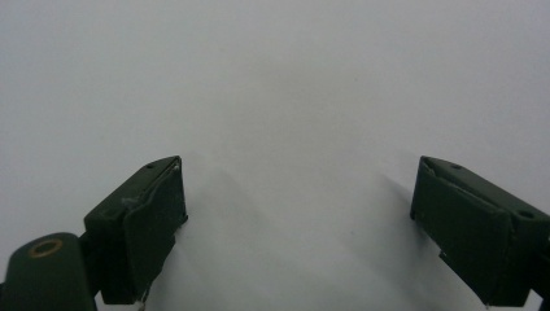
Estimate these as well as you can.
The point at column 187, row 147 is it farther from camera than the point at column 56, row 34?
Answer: no
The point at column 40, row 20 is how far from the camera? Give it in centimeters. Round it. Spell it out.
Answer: fifteen centimetres
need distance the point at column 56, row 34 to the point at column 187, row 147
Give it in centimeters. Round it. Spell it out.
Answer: eleven centimetres
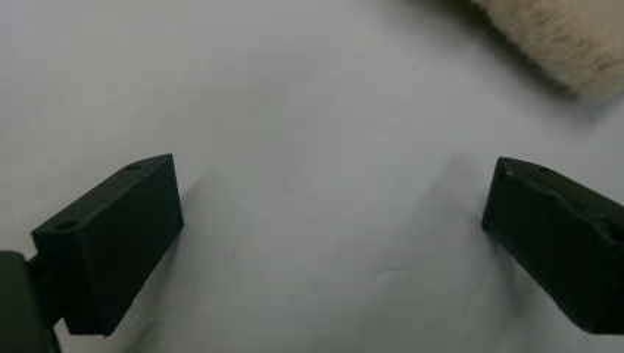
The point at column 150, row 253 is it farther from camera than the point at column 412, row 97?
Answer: no
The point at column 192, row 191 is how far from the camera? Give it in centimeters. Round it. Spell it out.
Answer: ten centimetres
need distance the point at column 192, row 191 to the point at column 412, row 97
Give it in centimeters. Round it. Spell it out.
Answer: eight centimetres
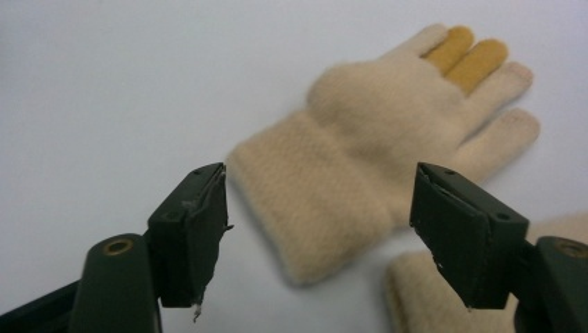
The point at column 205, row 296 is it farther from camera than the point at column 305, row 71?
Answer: no
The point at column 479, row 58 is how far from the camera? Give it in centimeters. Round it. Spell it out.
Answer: nineteen centimetres
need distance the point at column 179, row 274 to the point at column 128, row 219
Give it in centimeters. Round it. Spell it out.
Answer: ten centimetres
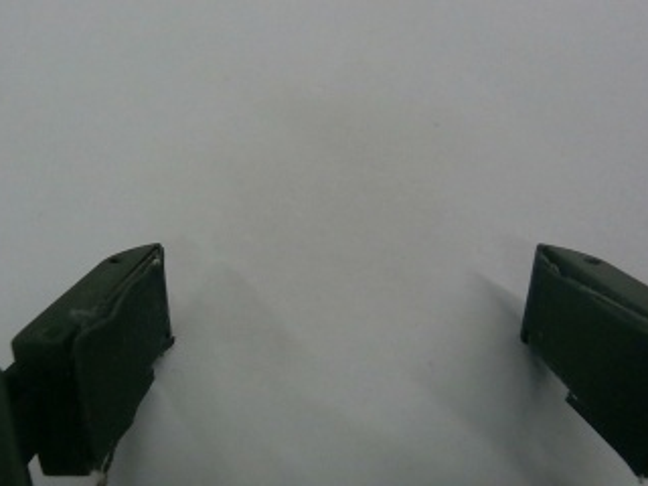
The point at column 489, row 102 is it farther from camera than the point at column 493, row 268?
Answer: yes
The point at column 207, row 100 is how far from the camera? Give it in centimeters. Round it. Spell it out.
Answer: fourteen centimetres
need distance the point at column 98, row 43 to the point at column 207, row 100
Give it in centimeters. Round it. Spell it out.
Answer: five centimetres
